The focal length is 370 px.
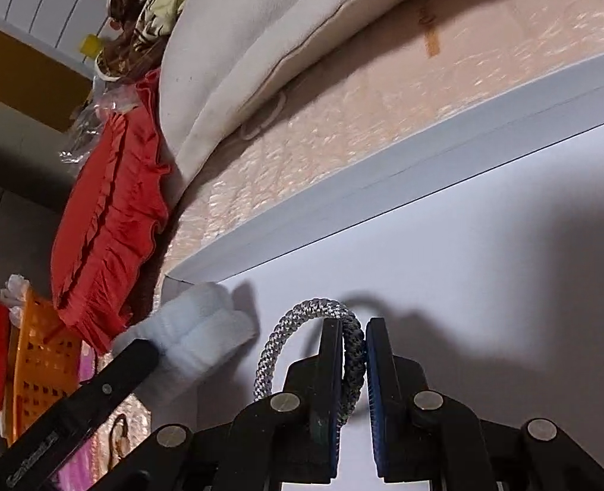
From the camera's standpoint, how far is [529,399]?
3.79 inches

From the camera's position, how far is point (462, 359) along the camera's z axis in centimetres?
11.8

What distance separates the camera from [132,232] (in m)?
0.286

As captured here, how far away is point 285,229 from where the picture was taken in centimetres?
18.7

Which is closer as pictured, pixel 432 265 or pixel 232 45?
pixel 432 265

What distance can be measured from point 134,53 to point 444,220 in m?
0.767

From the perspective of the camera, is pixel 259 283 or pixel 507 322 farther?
pixel 259 283

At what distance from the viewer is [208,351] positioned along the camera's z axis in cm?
18.7

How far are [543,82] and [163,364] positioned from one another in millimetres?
218

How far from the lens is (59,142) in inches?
48.66

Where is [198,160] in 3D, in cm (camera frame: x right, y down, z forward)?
(-8.4, -6.7, 28.3)

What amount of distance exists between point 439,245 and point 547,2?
149mm

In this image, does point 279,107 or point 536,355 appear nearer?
point 536,355

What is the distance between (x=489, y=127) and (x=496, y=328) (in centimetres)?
7.3

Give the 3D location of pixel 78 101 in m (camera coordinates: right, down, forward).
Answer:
(-0.817, -0.498, 1.063)

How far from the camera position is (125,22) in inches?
28.44

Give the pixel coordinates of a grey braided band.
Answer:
[295, 320]

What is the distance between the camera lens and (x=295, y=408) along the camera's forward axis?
0.248 ft
